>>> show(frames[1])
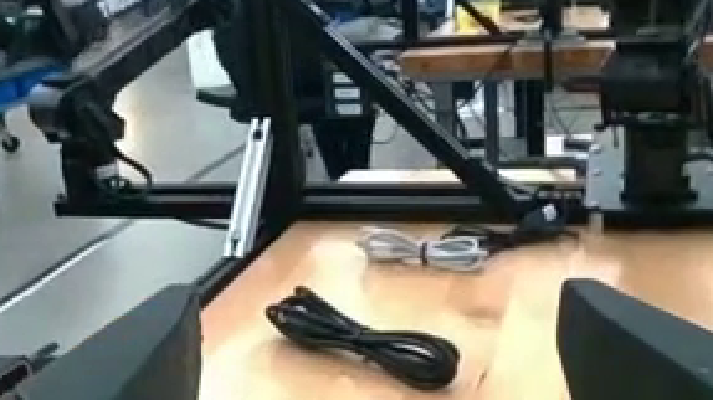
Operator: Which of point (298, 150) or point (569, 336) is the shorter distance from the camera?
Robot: point (569, 336)
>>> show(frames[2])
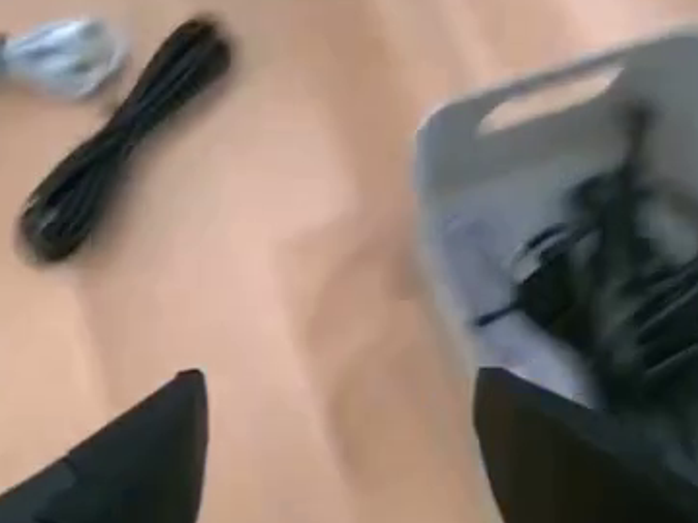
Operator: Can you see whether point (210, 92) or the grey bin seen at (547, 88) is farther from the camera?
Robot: point (210, 92)
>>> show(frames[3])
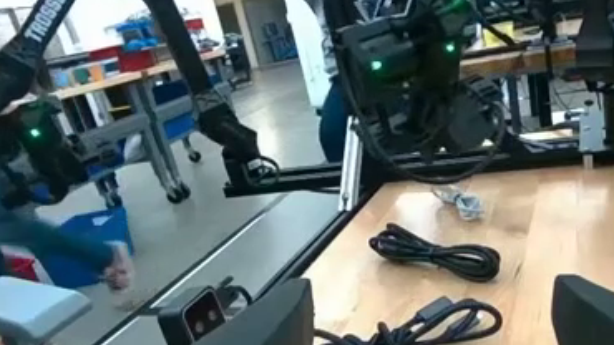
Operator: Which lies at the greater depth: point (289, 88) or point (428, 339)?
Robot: point (289, 88)
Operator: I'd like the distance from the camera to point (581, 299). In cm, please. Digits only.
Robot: 8.6
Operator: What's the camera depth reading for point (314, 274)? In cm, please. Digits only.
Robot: 56.5
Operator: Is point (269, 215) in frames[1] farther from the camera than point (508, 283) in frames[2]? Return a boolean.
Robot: true
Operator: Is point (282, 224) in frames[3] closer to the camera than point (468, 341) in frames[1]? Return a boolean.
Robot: false
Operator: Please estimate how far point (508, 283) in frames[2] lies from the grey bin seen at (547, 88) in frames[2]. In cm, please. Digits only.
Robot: 8.3
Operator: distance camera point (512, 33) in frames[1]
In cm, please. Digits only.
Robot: 199.7
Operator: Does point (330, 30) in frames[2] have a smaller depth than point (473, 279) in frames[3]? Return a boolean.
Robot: true
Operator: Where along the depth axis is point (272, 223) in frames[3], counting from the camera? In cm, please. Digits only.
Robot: 347.8
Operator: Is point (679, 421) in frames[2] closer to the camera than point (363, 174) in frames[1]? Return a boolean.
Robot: true
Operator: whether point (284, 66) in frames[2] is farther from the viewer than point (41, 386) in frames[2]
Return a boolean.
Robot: true
